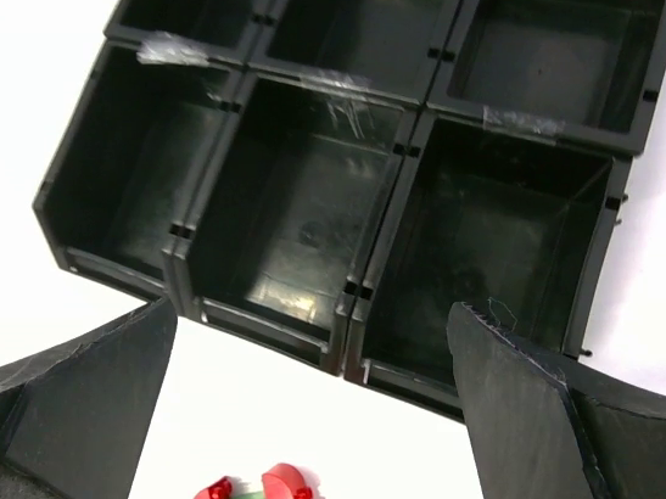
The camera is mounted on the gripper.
viewer distance to the spot at pixel [312, 217]: 0.37 meters
the spot at pixel [156, 163]-the spot at pixel [6, 405] closer to camera: the spot at pixel [6, 405]
shallower of the spot at pixel [61, 203] and the spot at pixel [384, 371]: the spot at pixel [384, 371]
camera depth of the spot at pixel [202, 259]: 0.32 meters
the spot at pixel [180, 44] camera depth: 0.33 meters
the spot at pixel [61, 203] → the spot at pixel [384, 371] length: 0.26 meters
